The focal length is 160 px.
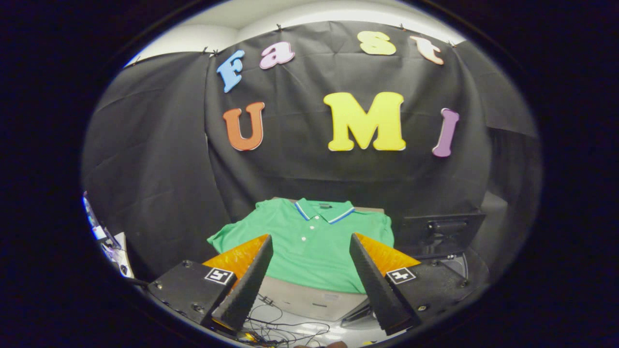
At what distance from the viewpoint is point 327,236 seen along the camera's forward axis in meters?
0.328

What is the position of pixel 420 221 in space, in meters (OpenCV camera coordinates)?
(0.657, 0.318, 0.761)

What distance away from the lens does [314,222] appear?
38.2 cm

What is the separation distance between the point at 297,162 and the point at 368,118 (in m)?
0.457

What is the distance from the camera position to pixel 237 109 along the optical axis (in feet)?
2.627

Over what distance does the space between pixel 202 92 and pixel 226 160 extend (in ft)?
2.121

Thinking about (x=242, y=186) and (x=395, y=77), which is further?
(x=242, y=186)

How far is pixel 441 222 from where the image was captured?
2.295 feet

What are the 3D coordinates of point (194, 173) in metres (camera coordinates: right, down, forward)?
(-0.789, -0.020, 0.801)

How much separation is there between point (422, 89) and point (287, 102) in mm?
708

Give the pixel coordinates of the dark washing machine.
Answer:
(457, 266)

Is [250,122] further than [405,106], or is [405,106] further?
[250,122]

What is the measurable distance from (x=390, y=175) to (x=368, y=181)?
0.121m

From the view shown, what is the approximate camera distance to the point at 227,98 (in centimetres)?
79.2

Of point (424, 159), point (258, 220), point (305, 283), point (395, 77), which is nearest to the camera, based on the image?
point (305, 283)

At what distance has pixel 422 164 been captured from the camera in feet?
2.152

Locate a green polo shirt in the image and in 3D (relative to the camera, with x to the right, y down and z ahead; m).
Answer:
(309,246), at (-0.009, 0.170, 0.297)

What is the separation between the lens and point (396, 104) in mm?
577

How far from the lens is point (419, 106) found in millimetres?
542

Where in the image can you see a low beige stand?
(309, 300)
